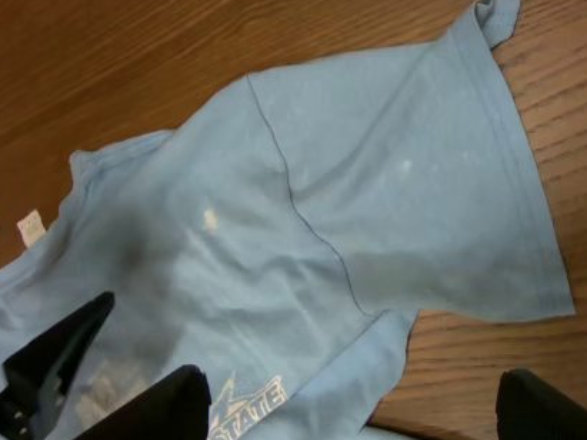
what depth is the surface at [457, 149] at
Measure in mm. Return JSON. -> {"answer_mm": 248}
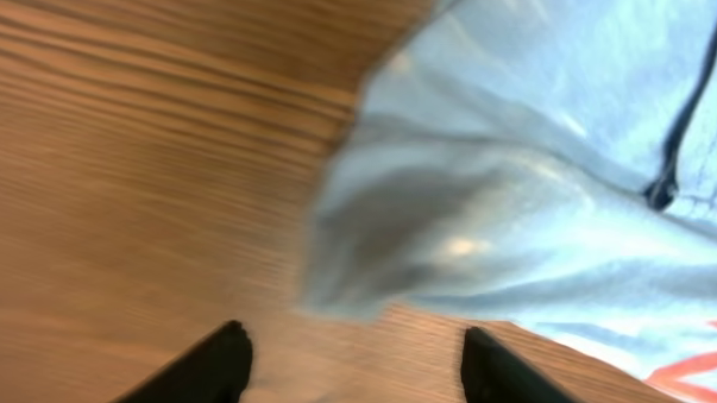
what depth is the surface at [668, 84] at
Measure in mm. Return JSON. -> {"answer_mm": 133}
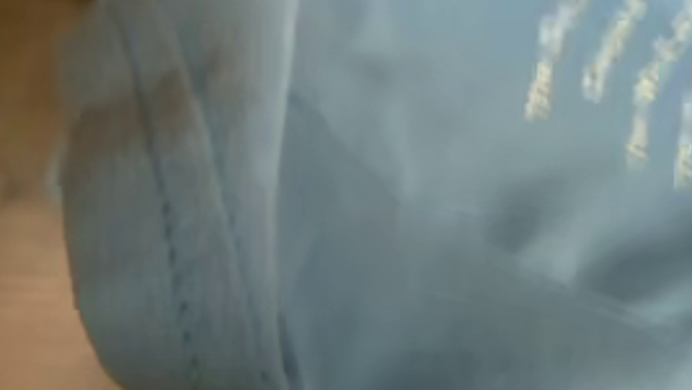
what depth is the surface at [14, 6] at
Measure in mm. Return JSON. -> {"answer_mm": 246}
